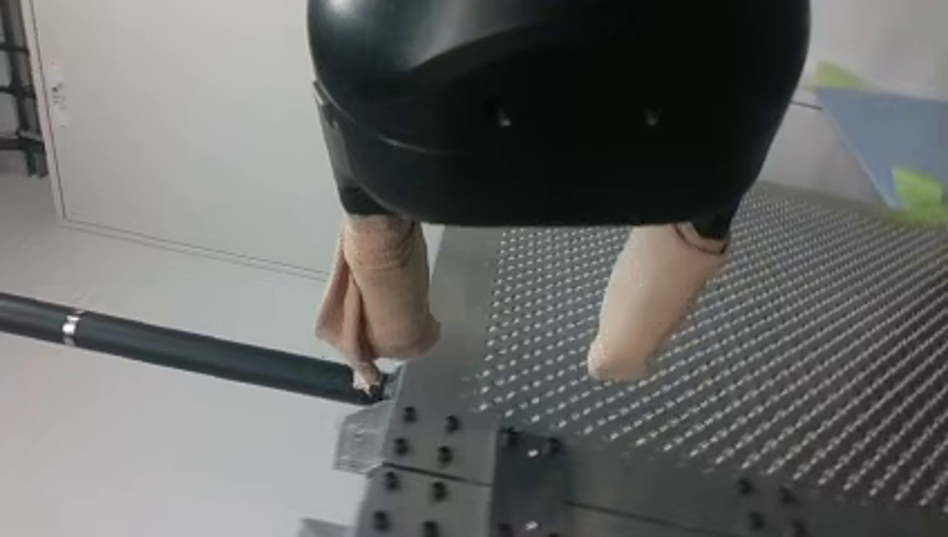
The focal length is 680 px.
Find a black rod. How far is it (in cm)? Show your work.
Position in the image: (155, 345)
Edges: (187, 369), (195, 334)
Apparent span = sqrt((195 - 187)^2 + (369 - 334)^2) = 36 px
Real span: about 2.8 cm
Depth = focal length * real span / apparent span = 680 * 2.8 / 36 = 52.9 cm
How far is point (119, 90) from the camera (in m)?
1.53
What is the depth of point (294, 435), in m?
1.43
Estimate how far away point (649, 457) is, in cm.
49.0
